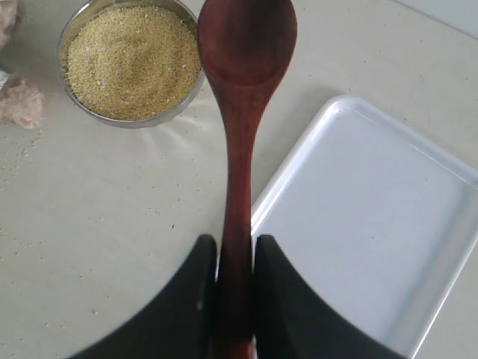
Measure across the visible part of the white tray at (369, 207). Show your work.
Actual size ≈ 19.8 cm
Opposite edges: (282, 164), (457, 274)
Size in pixels = √((457 - 282)² + (274 - 164)²) = 207 px
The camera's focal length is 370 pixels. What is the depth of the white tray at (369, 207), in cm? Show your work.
Distance from the camera = focal length · actual size / size in pixels = 370 · 19.8 / 207 = 35.4 cm
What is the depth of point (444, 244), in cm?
36.6
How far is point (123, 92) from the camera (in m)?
0.361
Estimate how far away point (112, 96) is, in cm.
35.6
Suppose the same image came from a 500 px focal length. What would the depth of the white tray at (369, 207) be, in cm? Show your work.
Distance from the camera = focal length · actual size / size in pixels = 500 · 19.8 / 207 = 47.8 cm
